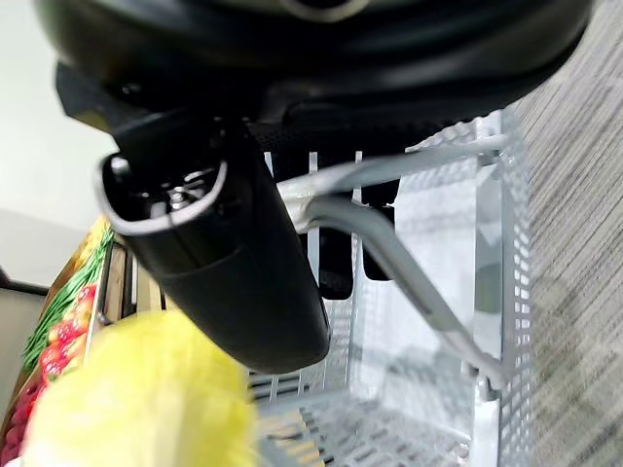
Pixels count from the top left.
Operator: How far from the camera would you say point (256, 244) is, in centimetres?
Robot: ~5.6 cm.
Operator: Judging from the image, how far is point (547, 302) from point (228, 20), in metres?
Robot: ~0.713 m.
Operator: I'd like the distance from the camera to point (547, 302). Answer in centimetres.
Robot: ~56.0 cm.
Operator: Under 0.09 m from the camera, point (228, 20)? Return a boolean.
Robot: True
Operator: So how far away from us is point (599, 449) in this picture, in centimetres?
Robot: ~45.0 cm.
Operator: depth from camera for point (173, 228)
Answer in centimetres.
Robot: ~5.0 cm.
